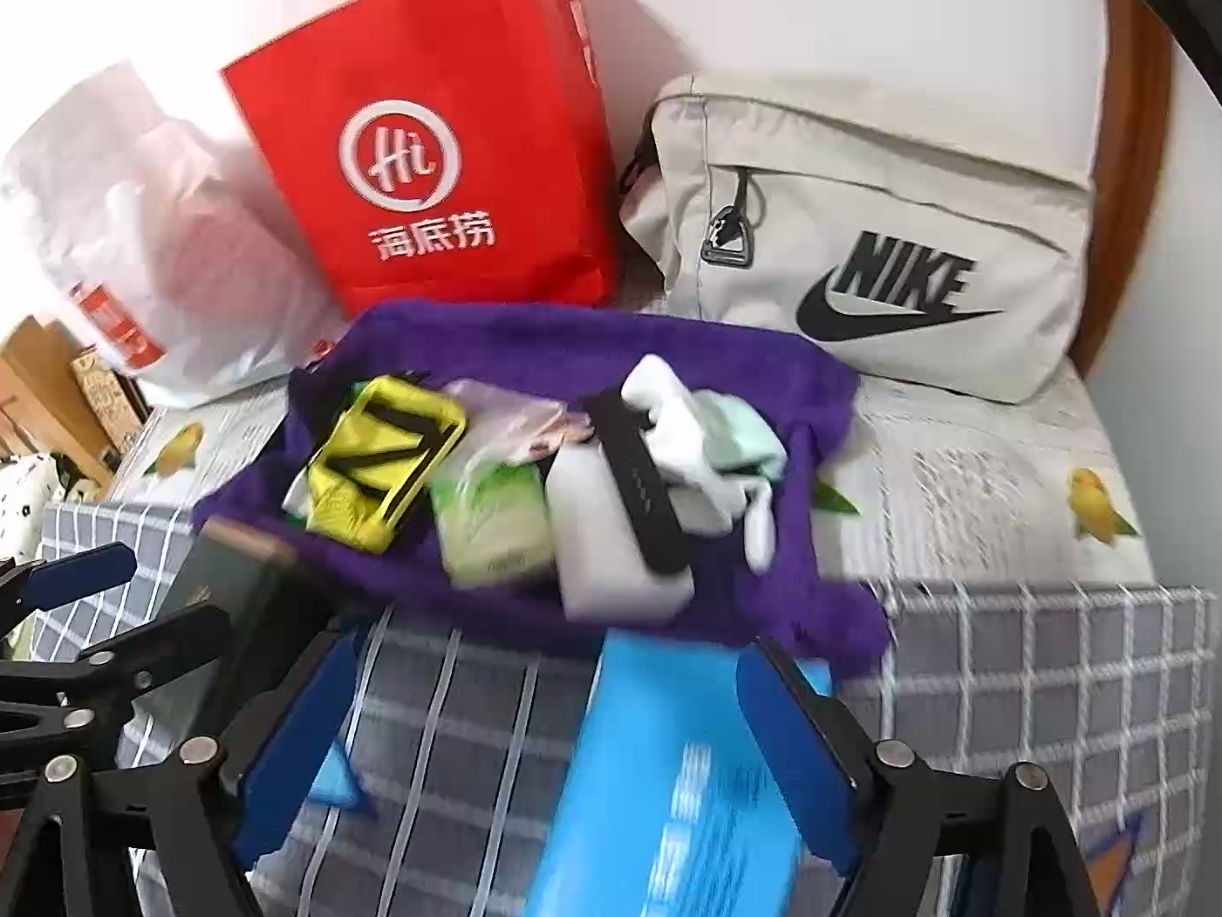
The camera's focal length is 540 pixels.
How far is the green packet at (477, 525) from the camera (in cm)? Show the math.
Real size ≈ 5.7 cm
Edge pixels: (438, 532), (547, 513)
Apparent size = √((547 - 438)² + (532 - 513)²) = 111 px
Depth = focal length × real size / apparent size = 540 × 5.7 / 111 = 27.7 cm
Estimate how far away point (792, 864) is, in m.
0.131
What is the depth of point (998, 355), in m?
0.251
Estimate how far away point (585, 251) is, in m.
0.337
